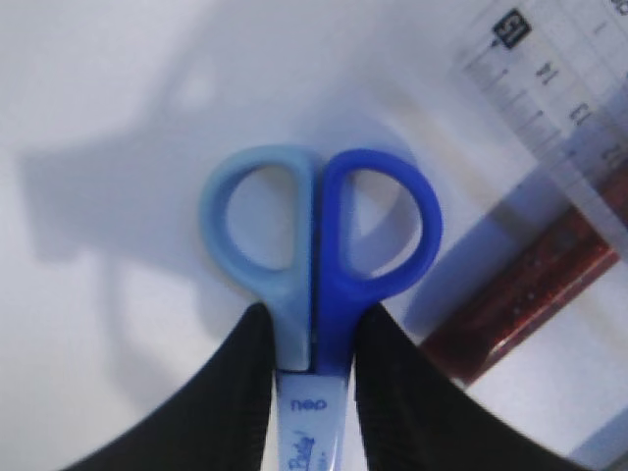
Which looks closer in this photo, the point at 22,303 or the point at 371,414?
the point at 371,414

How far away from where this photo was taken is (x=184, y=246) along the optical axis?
116 millimetres

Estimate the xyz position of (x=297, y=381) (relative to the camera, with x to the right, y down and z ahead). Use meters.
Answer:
(-0.004, 0.039, 0.116)

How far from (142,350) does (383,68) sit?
0.09 metres

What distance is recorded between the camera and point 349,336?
0.11 m

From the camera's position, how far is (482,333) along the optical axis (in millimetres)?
107

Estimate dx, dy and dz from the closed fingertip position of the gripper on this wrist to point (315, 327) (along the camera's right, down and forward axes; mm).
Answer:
(1, 1, -7)

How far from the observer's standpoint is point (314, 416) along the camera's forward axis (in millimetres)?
118

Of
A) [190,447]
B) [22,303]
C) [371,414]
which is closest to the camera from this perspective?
[190,447]

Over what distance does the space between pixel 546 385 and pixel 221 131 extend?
102mm

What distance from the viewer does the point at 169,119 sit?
0.349 feet

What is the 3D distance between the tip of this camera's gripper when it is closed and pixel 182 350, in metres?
0.04

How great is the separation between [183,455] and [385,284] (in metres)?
0.06

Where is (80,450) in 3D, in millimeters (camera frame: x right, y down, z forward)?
(-69, 68, 142)

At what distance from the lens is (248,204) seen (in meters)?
0.11

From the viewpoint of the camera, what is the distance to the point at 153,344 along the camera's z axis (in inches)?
5.00

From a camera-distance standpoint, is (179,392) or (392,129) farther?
(392,129)

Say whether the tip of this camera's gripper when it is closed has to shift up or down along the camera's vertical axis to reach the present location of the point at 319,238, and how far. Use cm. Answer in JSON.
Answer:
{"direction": "up", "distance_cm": 2.0}

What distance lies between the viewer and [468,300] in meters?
0.12

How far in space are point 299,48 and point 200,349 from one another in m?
0.08

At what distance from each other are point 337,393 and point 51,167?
0.09 meters

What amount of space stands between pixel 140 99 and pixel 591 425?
0.452 ft

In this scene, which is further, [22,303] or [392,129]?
[22,303]

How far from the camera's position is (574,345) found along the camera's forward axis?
0.12m

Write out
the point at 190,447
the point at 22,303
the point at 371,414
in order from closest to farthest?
the point at 190,447 < the point at 371,414 < the point at 22,303

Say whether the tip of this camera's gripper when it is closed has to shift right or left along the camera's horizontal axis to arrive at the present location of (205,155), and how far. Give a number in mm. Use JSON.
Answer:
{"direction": "left", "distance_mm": 24}

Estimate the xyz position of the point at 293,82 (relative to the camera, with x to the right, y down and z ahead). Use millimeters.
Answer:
(-5, -28, 102)
